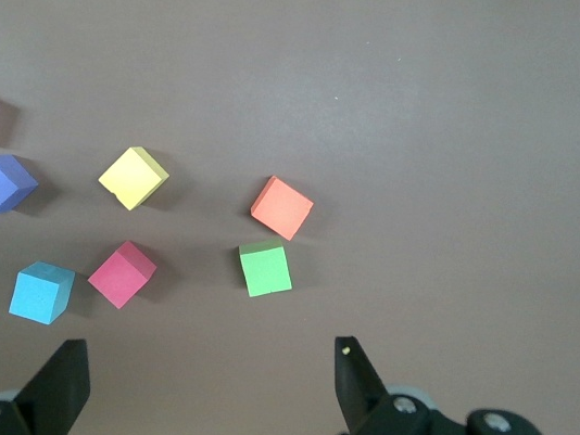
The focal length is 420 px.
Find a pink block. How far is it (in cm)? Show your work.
Location: (127, 269)
Edges: (103, 294), (143, 254)
Apparent size = √((143 − 103)² + (294 − 254)²) = 57 px
True size ≈ 7.6 cm
Distance = focal length × true size ÷ apparent size = 420 × 7.6 ÷ 57 = 56.0 cm
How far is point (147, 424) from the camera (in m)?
0.649
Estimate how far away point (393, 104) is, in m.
0.590
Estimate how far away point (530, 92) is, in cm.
58.4
